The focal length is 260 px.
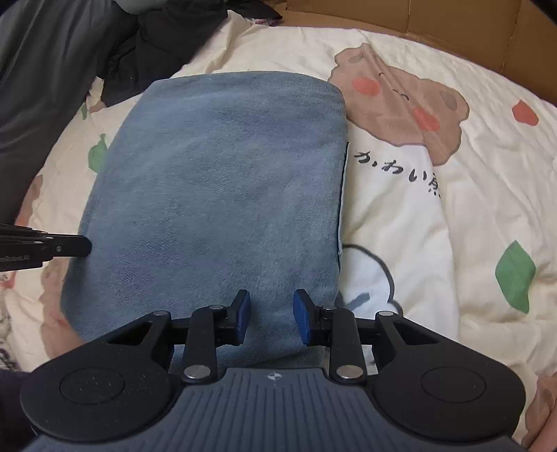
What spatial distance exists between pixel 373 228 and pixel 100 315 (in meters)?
0.231

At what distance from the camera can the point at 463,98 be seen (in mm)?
256

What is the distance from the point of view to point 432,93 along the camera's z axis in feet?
0.875

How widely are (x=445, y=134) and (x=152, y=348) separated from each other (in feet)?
1.078

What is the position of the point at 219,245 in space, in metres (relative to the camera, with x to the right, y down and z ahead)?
(-0.039, 0.011, 0.184)

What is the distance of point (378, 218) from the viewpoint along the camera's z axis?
0.725ft

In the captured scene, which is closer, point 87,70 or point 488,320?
point 488,320

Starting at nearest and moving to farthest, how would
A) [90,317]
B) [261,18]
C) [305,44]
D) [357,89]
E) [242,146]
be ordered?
[90,317], [242,146], [357,89], [305,44], [261,18]

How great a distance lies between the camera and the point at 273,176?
20.5cm

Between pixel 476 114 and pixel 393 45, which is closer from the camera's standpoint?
pixel 476 114

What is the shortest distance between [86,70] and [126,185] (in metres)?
0.432

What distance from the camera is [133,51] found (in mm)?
349

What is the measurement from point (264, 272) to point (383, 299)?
0.327 feet

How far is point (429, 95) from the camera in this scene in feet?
0.873

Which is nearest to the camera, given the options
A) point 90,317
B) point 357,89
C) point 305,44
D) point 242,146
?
point 90,317

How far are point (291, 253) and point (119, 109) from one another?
0.396 m

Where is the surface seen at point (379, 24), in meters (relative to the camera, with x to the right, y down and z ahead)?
(0.228, -0.443, 0.400)

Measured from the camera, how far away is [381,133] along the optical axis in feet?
0.839

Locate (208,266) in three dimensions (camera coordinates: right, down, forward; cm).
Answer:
(-4.6, 2.6, 17.8)

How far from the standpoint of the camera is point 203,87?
25.1 cm

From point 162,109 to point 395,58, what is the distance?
34.3 centimetres

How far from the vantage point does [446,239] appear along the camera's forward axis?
18.8cm
